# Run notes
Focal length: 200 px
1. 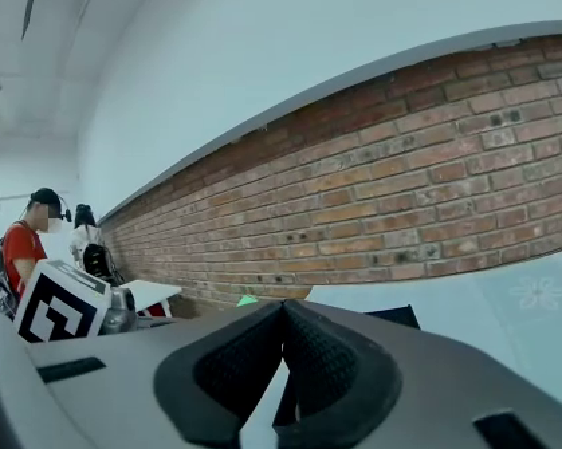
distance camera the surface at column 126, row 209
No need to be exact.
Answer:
That's 1714 mm.
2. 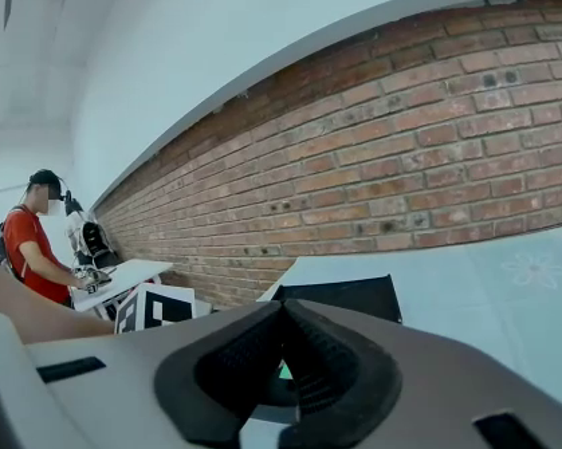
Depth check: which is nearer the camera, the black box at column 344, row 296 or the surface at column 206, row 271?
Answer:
That would be the black box at column 344, row 296.
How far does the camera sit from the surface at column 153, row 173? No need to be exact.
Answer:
1199 mm from the camera.
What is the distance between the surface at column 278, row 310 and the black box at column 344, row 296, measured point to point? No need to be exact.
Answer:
Just about 307 mm.
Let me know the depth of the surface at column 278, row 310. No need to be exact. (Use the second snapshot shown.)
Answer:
101 mm, roughly.
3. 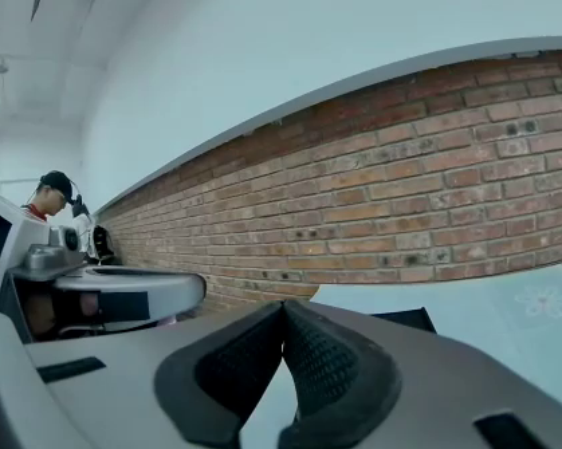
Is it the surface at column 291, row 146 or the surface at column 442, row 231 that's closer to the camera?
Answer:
The closer one is the surface at column 442, row 231.
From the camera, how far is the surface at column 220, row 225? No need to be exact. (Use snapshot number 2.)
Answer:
Somewhere near 973 mm.
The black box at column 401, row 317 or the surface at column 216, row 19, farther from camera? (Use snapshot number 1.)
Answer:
I think the surface at column 216, row 19.
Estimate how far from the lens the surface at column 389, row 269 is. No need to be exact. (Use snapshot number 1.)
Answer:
It's about 628 mm away.
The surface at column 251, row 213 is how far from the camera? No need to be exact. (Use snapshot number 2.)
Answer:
It's roughly 845 mm from the lens.
